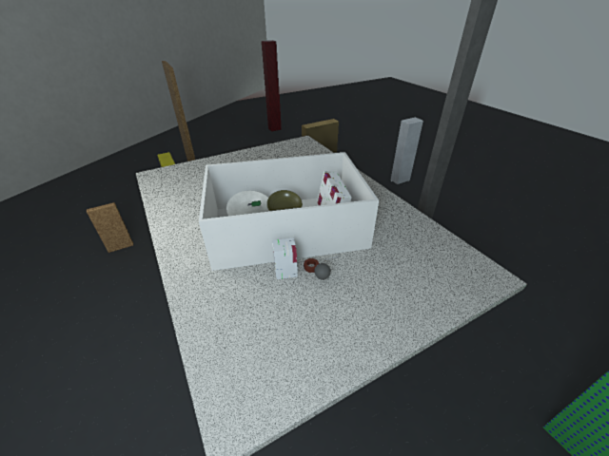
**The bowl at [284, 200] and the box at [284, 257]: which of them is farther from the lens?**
the bowl

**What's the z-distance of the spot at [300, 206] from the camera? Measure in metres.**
Somewhere near 1.28 metres.

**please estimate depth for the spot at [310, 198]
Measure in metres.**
Roughly 1.48 metres from the viewpoint.

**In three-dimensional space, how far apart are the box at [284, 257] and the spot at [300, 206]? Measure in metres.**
Around 0.32 metres, point to point.

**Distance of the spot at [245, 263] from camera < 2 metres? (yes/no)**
Yes

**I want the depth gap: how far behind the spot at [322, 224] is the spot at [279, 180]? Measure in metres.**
The spot at [279, 180] sits 0.31 metres further back.

